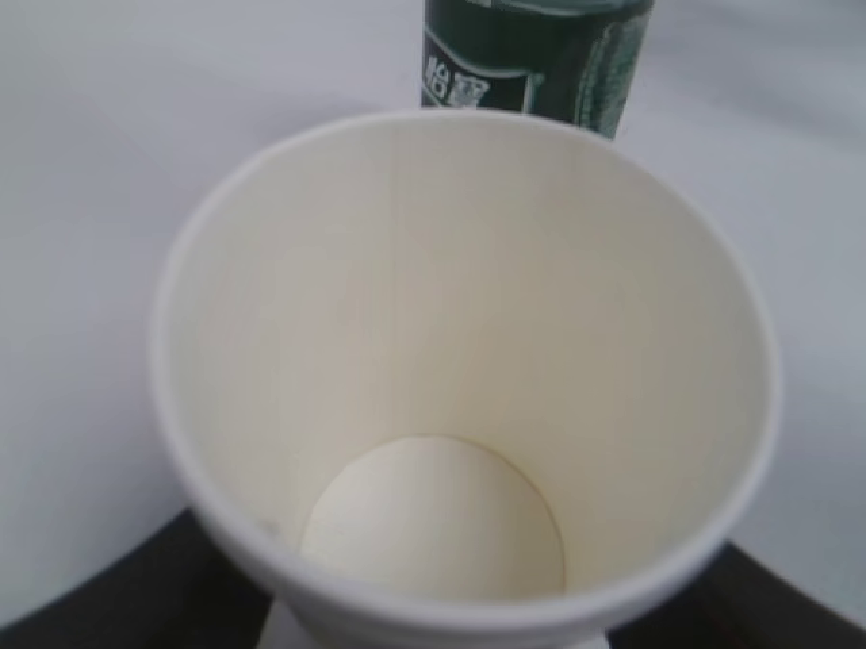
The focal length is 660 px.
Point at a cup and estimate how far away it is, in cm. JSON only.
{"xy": [470, 453], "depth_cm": 16.0}
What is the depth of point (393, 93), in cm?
27.6
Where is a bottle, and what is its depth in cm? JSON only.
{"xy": [558, 60], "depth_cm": 16.6}
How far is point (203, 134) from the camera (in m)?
0.248
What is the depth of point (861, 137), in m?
0.272
